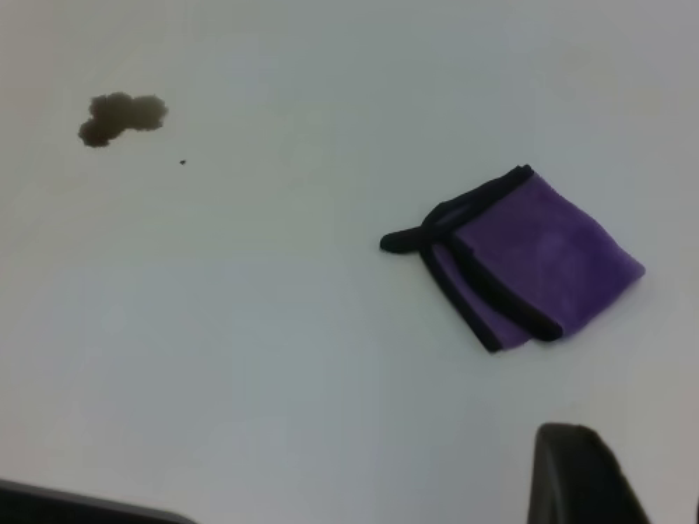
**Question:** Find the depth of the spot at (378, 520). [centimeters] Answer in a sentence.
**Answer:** The depth of the spot at (378, 520) is 46.8 centimeters.

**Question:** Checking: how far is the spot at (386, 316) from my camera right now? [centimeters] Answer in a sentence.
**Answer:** The spot at (386, 316) is at a depth of 53.5 centimeters.

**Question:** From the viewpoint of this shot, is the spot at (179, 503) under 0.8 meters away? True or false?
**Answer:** true

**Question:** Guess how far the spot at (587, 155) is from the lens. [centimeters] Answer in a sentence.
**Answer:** The distance between the lens and the spot at (587, 155) is 61.5 centimeters.

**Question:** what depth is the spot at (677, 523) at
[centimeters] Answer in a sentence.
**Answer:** The z-distance from the camera to the spot at (677, 523) is 47.7 centimeters.

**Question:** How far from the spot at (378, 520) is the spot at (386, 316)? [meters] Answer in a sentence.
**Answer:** Measured point to point, the spot at (386, 316) and the spot at (378, 520) are 0.127 meters apart.

